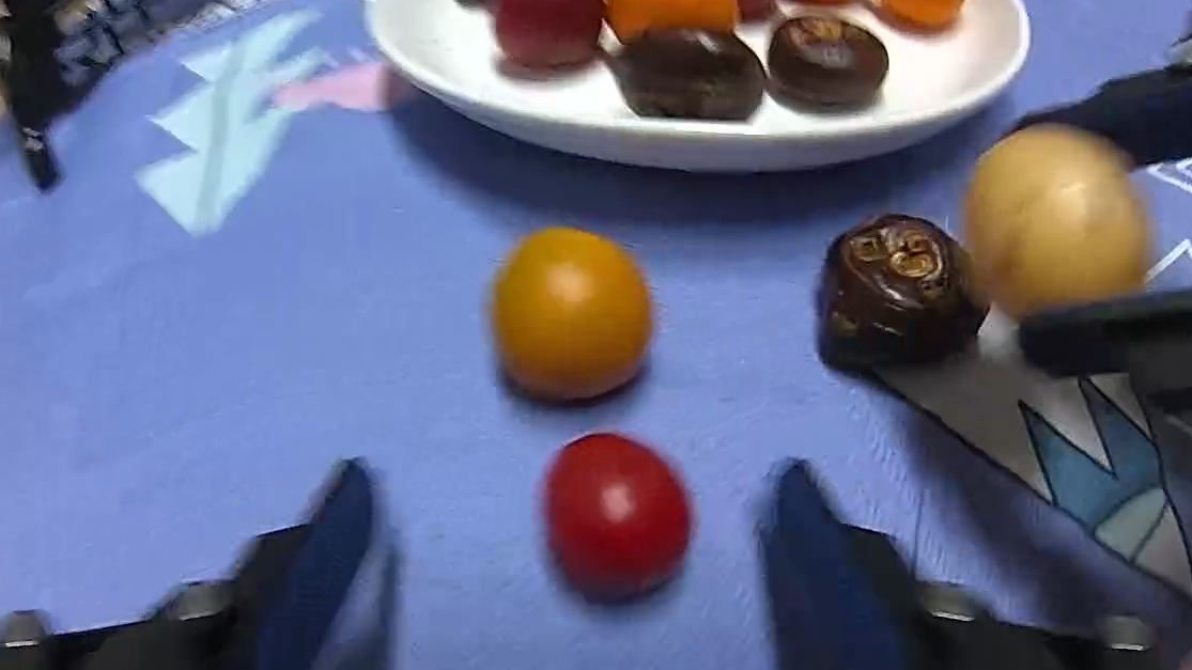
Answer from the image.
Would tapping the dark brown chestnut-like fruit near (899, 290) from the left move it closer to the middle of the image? no
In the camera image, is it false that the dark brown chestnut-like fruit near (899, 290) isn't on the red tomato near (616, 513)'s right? yes
